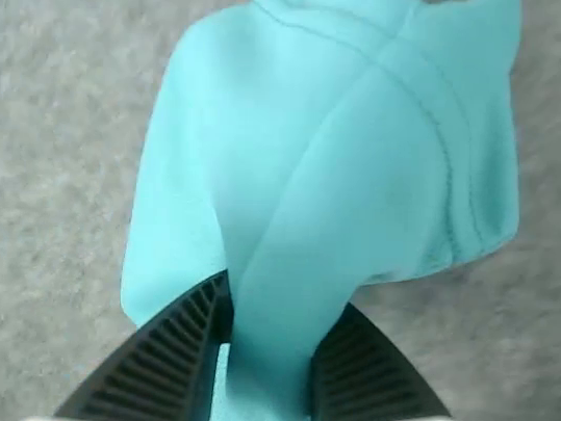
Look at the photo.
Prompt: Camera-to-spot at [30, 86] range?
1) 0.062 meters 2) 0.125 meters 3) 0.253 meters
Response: 3

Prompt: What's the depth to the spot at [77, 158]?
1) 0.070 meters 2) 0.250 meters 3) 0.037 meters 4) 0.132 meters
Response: 2

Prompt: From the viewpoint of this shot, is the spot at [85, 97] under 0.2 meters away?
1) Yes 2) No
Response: 2

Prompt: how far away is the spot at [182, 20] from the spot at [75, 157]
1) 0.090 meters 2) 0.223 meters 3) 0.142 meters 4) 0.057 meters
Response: 1

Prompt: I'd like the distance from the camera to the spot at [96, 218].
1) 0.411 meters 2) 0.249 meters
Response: 2

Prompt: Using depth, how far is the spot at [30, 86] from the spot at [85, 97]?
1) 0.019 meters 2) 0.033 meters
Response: 2

